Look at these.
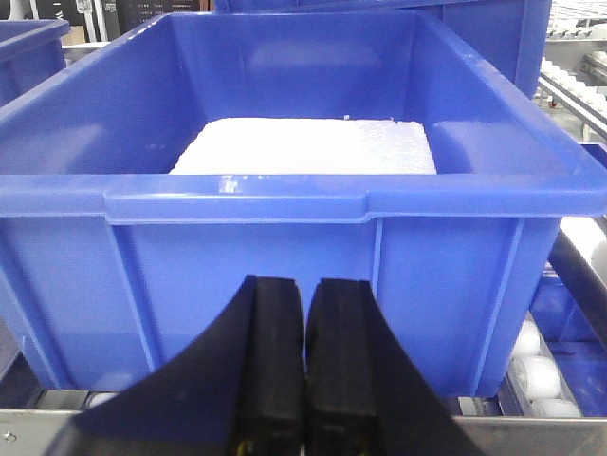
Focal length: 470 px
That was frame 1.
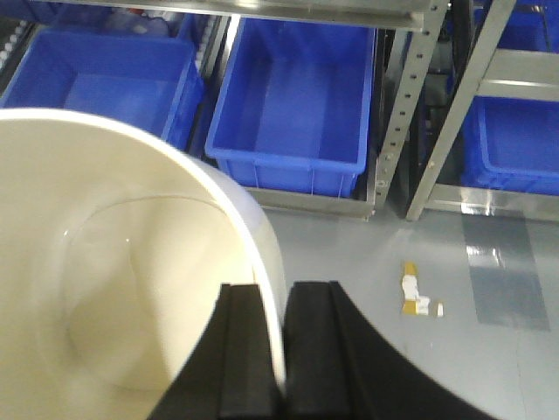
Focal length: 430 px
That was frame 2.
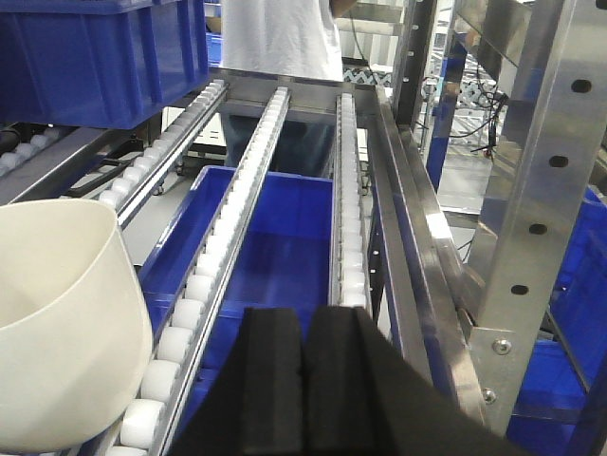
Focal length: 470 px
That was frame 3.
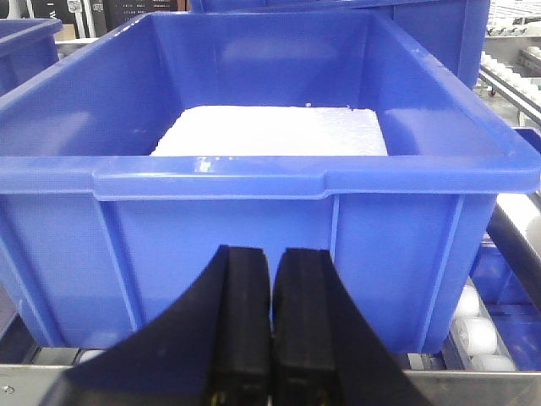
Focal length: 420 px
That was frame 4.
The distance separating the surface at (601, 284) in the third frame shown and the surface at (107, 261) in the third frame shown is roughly 82.8 cm.
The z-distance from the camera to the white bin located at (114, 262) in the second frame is 17.4 cm.
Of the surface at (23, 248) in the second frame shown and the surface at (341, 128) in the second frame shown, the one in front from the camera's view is the surface at (23, 248) in the second frame shown.
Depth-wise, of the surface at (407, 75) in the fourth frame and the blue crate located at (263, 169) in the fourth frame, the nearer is the blue crate located at (263, 169) in the fourth frame.
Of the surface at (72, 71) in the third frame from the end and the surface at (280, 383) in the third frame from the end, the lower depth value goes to the surface at (280, 383) in the third frame from the end.
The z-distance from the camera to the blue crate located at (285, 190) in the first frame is 21.3 cm.
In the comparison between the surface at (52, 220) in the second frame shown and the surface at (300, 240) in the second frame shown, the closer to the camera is the surface at (52, 220) in the second frame shown.
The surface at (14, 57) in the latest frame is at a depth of 51.9 cm.
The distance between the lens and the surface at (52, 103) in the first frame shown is 33.4 cm.
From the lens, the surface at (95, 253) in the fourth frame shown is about 26.7 cm away.
